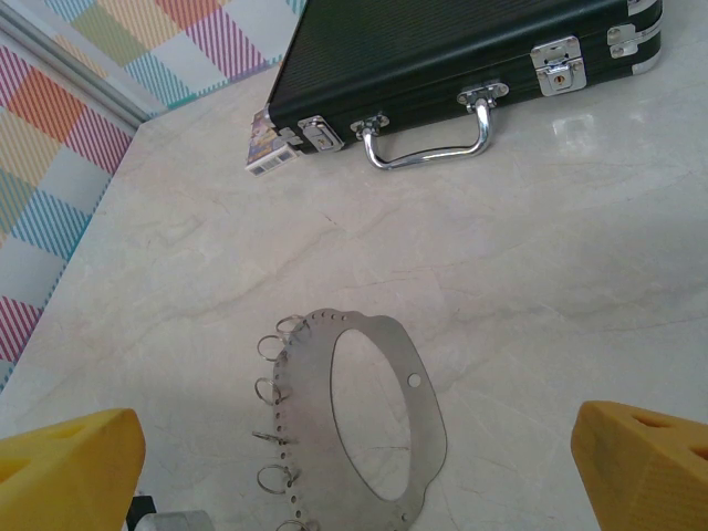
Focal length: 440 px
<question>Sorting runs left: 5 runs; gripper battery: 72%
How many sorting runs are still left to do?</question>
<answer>5 runs</answer>
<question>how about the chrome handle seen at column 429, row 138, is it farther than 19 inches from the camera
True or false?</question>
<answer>False.</answer>
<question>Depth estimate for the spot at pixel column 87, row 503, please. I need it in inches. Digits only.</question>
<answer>3.0</answer>
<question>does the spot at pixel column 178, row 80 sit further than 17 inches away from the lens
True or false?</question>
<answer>True.</answer>
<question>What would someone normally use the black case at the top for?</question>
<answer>Carrying and storing things</answer>
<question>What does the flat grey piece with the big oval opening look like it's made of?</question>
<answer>Metal</answer>
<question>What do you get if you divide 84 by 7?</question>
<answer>12</answer>
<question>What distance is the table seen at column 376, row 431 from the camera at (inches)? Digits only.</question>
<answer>10.5</answer>
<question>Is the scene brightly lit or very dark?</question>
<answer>Brightly lit</answer>
